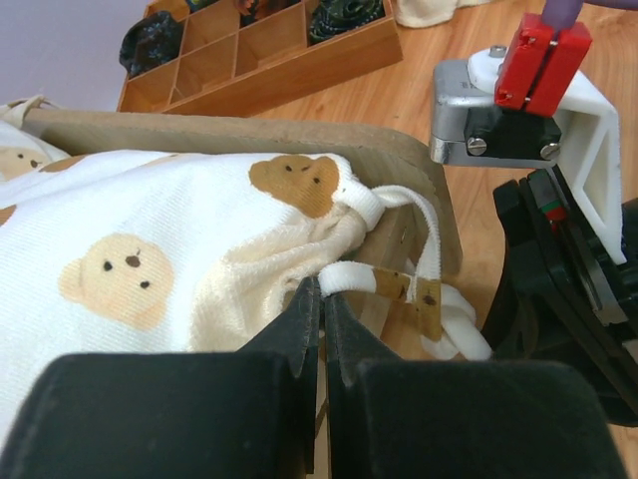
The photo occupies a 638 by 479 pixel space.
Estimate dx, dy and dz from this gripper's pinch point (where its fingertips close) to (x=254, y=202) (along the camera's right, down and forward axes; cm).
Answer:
(-2.8, -3.5, 1.2)

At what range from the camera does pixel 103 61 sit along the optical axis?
1.822ft

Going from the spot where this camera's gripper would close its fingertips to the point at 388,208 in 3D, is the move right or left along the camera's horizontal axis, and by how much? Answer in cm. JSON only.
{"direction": "right", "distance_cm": 3.0}

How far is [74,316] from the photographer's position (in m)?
0.14

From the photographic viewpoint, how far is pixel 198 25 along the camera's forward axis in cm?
50.5

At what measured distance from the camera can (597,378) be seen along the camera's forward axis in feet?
0.52

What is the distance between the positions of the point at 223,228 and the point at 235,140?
7.1cm

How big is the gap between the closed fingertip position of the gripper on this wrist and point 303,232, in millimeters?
27

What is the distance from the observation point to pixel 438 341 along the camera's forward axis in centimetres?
18.2

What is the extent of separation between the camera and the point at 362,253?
180 mm

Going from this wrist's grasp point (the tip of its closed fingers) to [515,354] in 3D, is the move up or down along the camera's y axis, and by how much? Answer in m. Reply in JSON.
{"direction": "down", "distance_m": 0.030}

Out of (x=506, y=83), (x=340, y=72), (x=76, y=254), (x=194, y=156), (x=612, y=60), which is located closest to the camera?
(x=506, y=83)

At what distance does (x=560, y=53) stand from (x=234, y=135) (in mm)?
156

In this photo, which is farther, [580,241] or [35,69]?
[35,69]

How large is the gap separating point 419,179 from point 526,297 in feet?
0.24

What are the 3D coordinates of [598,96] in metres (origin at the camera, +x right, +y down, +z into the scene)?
(0.073, -0.039, 0.102)

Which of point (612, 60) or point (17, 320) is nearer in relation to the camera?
point (17, 320)

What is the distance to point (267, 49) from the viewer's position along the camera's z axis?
0.47m

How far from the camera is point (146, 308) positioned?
0.480 feet

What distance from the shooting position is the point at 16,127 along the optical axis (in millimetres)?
321

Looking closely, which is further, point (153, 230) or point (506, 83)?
point (153, 230)

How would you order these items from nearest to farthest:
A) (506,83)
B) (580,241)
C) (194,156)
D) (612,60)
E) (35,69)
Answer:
(506,83) < (580,241) < (194,156) < (612,60) < (35,69)

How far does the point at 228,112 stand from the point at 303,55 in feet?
0.37

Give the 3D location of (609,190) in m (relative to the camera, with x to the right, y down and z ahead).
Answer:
(0.082, -0.015, 0.111)

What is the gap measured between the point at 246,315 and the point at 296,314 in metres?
0.05

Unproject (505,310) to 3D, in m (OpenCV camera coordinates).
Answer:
(0.086, 0.032, 0.185)

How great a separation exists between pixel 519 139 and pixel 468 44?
31.9cm
